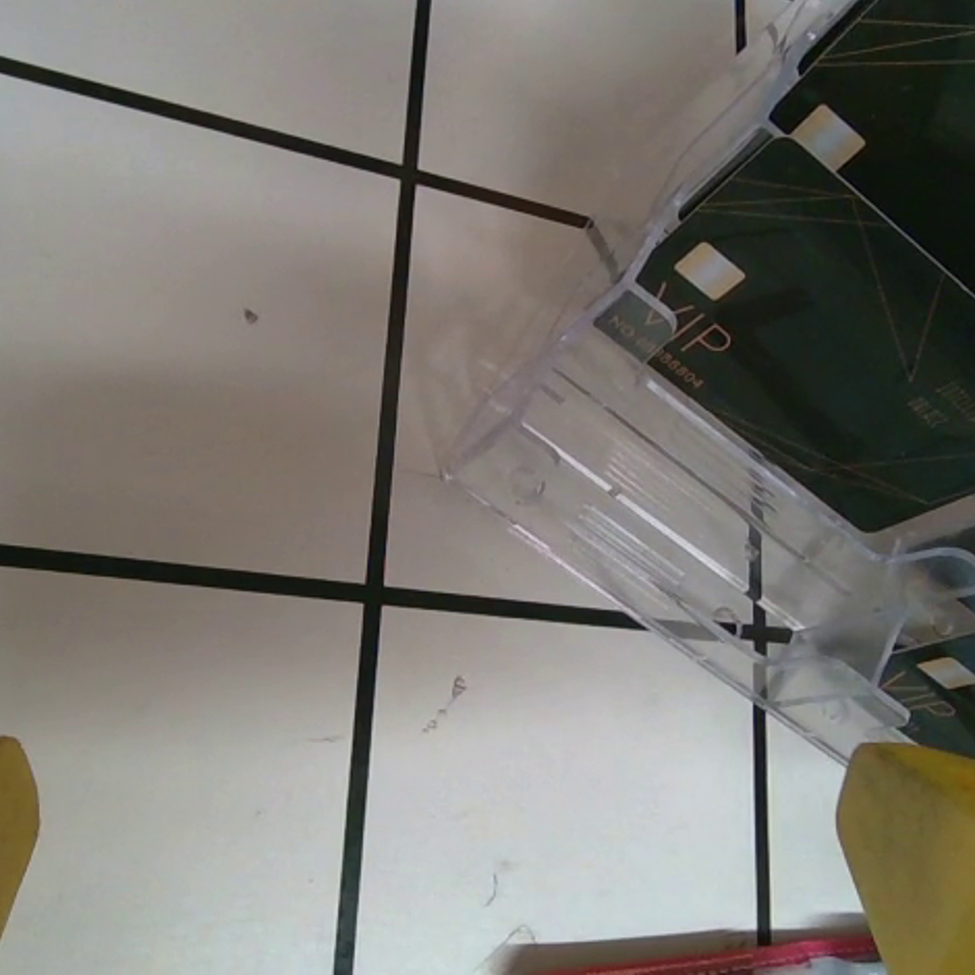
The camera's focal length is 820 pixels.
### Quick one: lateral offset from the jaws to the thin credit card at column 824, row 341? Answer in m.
Right 0.075 m

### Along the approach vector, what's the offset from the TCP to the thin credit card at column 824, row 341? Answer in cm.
8.4 cm

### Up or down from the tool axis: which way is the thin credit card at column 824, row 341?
Up

